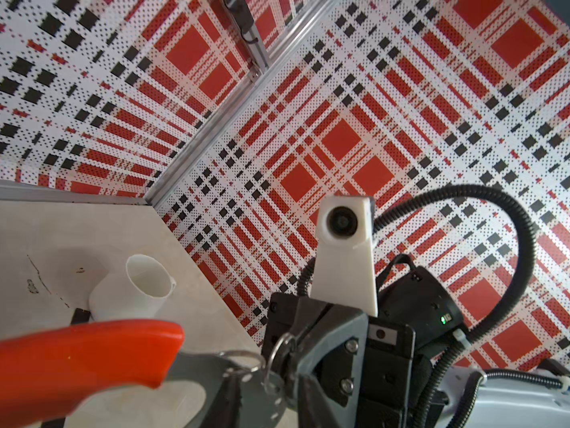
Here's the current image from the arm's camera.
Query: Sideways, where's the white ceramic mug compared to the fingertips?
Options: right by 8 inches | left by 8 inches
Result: left by 8 inches
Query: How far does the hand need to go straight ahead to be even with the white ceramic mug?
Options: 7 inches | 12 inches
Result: 12 inches
